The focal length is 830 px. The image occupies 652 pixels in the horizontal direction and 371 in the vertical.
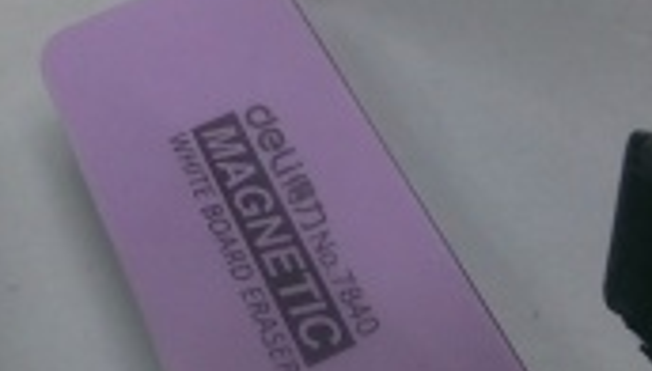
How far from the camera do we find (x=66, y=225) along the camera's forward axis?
168 millimetres

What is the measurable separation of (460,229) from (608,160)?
35 millimetres

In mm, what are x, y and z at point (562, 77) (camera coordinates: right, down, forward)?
(51, -24, 185)

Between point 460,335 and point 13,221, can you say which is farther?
point 13,221

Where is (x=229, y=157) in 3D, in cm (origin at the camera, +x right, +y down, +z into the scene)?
(-1.7, -0.5, 14.5)

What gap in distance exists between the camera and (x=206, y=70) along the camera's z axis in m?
0.152

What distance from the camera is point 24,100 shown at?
179 millimetres

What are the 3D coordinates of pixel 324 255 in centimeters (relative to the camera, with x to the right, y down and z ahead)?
(-0.1, 1.1, 13.8)

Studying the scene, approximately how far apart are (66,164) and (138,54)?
0.035 meters

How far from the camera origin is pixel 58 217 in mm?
168

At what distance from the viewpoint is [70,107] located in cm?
14.8

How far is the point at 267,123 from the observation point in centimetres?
14.8

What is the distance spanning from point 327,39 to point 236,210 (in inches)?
2.44

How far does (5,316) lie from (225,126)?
2.36 inches

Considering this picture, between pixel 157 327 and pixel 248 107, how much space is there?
4.2 cm

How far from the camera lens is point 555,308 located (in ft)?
0.542

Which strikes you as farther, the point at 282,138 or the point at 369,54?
the point at 369,54

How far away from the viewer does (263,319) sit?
134 millimetres

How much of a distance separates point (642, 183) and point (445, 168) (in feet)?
0.259

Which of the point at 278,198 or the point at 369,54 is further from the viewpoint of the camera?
the point at 369,54

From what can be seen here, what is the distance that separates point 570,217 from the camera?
17.3 centimetres
